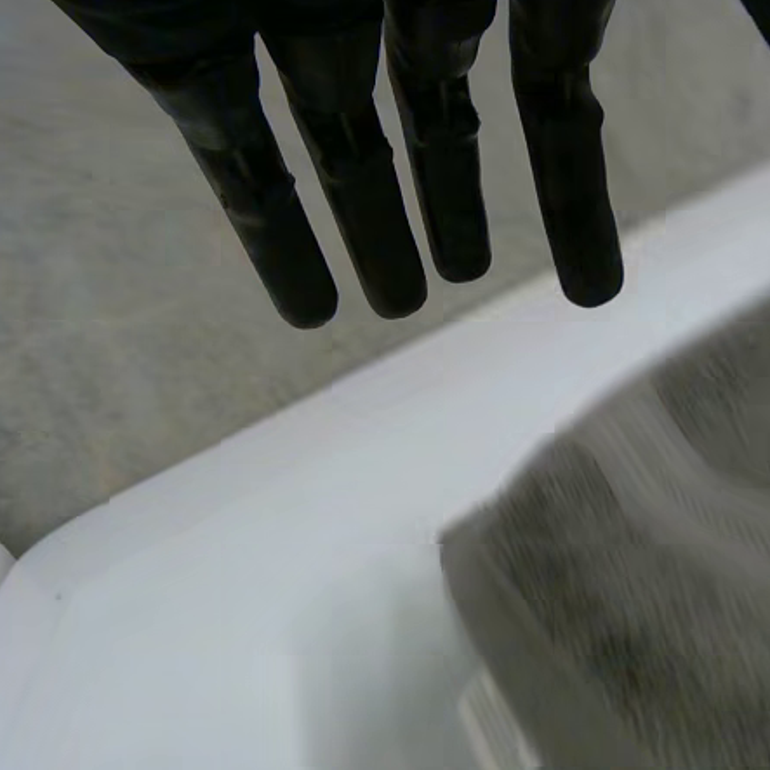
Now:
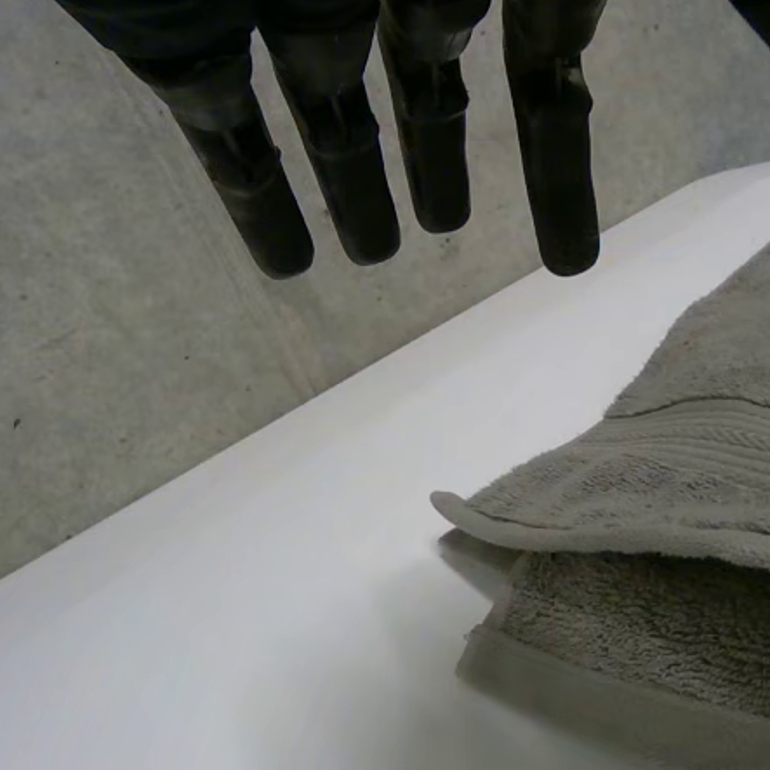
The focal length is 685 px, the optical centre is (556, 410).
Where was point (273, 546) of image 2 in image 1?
[618, 359]
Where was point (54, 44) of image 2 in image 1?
out of view
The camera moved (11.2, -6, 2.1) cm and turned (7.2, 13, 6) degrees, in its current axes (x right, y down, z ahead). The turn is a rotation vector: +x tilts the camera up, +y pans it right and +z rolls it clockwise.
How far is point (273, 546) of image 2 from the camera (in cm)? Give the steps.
In image 1: (618, 359)
Lens distortion: small
Corrected for the turn = (618, 359) rotated by (-7.2, -13, -6) degrees = (461, 447)
Disparity in x = 461 - 273 = 188 px
Pixels from centre = 461 - 556 = -95 px
Depth = (focal length * move right - pixels from centre * move ahead) / disparity = (685 * 11.2 - (-95) * 2.1) / 188 = (7672 - (-199.5)) / 188 = 7871.5 / 188 = 41.9 cm
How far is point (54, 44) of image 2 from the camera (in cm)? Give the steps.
In image 1: out of view, so can't triangulate
Depth: about 51.8 cm
